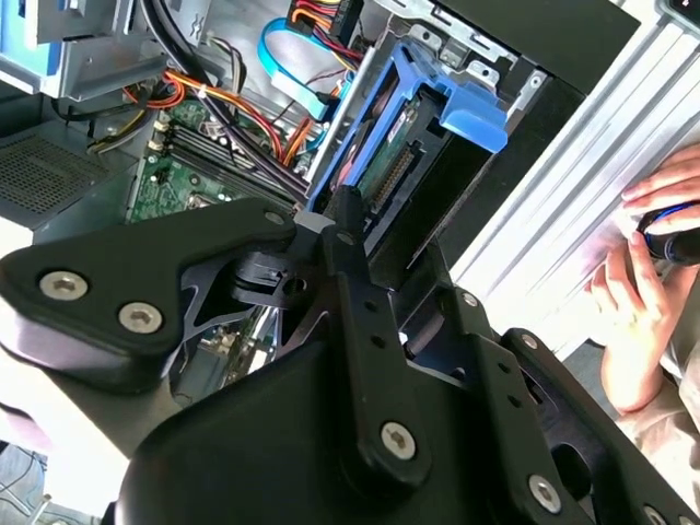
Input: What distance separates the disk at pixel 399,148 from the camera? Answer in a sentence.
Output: The depth at the disk at pixel 399,148 is 135 millimetres.
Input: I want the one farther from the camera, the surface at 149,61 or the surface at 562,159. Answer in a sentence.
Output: Of the surface at 149,61 and the surface at 562,159, the camera is farther from the surface at 562,159.
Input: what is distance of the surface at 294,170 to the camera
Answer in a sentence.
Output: The depth of the surface at 294,170 is 345 millimetres.
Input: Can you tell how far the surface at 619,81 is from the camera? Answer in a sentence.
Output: The surface at 619,81 is at a depth of 359 millimetres.
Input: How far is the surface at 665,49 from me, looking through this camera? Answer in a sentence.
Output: The surface at 665,49 lies at roughly 345 millimetres from the camera.
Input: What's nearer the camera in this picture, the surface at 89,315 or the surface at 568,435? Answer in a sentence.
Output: Of the surface at 89,315 and the surface at 568,435, the lower depth value goes to the surface at 89,315.
